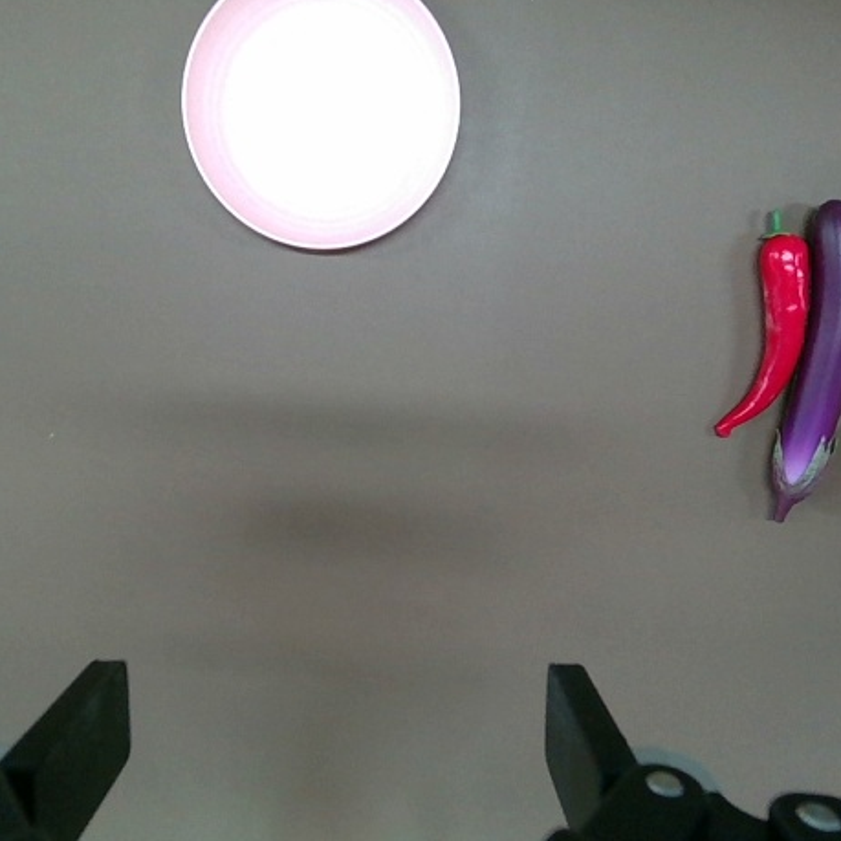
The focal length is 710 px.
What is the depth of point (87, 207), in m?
0.540
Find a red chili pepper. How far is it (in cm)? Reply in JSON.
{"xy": [785, 259], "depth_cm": 52.0}
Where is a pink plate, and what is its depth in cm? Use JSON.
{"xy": [319, 98], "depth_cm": 51.4}
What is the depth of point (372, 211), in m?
0.526
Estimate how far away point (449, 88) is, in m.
0.500
